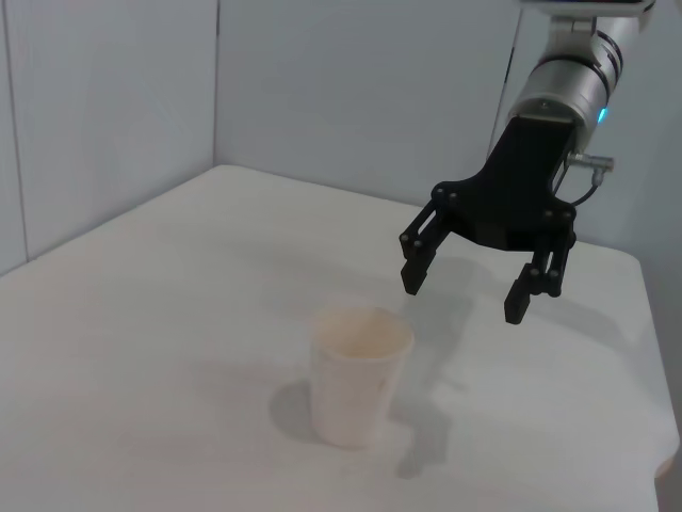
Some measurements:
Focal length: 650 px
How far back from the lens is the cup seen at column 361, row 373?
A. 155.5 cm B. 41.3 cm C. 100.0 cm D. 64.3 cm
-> B
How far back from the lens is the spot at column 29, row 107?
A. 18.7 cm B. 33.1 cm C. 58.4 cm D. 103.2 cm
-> C
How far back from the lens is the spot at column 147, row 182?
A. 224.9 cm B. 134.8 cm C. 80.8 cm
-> C
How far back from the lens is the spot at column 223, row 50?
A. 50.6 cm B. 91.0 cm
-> B
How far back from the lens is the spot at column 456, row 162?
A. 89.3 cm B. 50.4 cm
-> A
